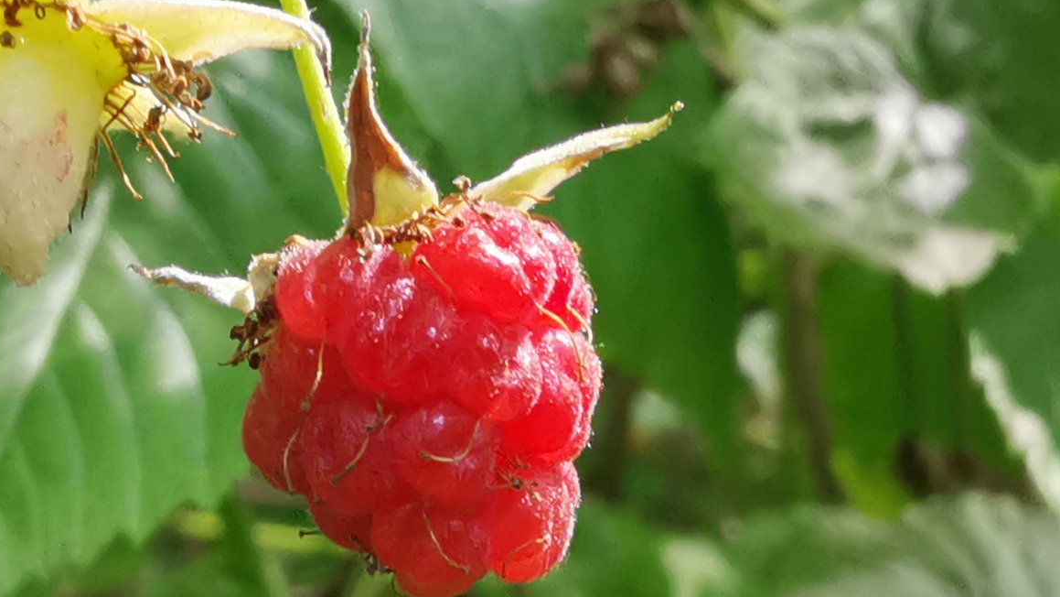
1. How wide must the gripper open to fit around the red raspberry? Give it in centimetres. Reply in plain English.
Approximately 1.5 centimeters.
